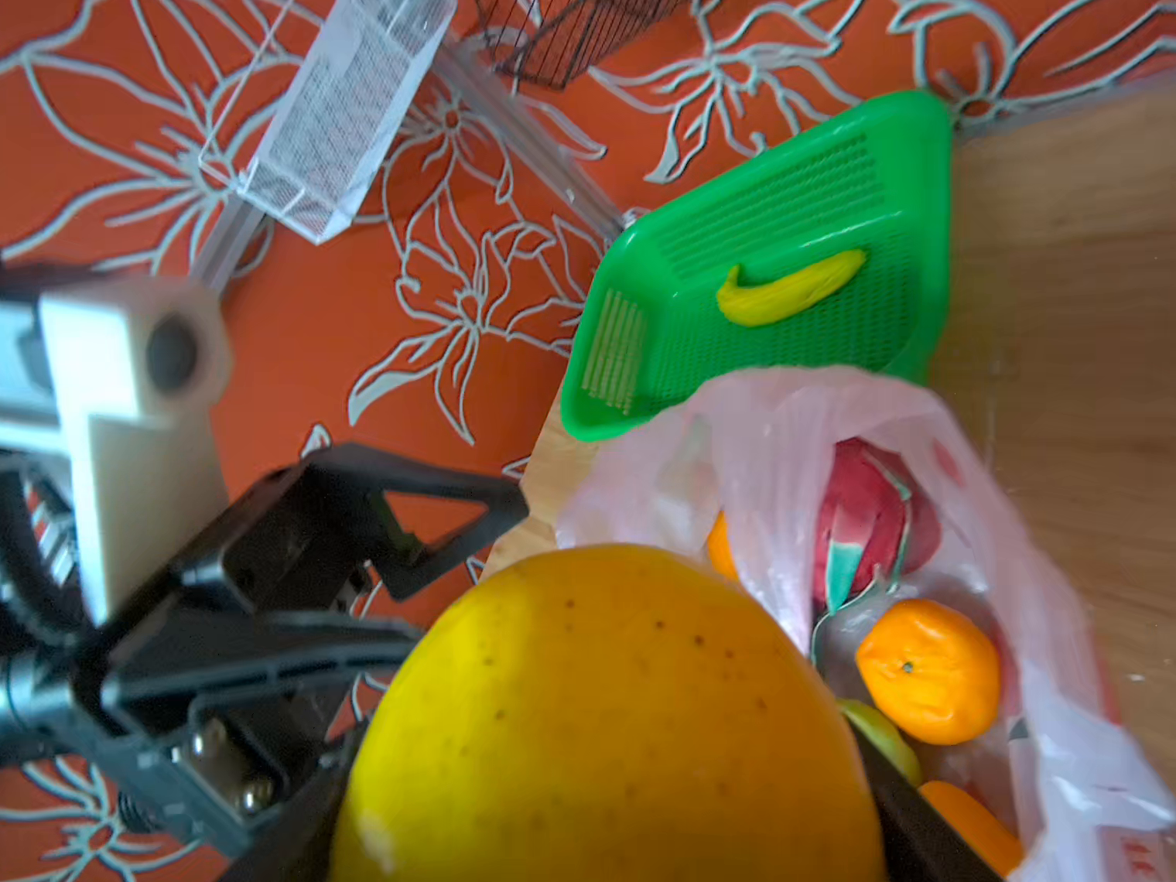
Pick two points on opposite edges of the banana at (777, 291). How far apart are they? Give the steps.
Real size ≈ 12.9 cm
Edges: (717, 300), (847, 282)
Apparent size = √((847 - 717)² + (300 - 282)²) = 131 px
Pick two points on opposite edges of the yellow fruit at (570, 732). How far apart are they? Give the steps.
Real size ≈ 6.4 cm
Edges: (369, 732), (849, 732)
Apparent size = 849 - 369 = 480 px
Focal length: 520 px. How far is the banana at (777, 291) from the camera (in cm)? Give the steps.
Depth = focal length · real size / apparent size = 520 · 12.9 / 131 = 51.2 cm
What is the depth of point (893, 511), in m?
0.333
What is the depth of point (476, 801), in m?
0.058
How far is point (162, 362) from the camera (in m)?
0.138
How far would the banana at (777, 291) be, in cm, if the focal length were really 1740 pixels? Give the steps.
Depth = focal length · real size / apparent size = 1740 · 12.9 / 131 = 171.3 cm
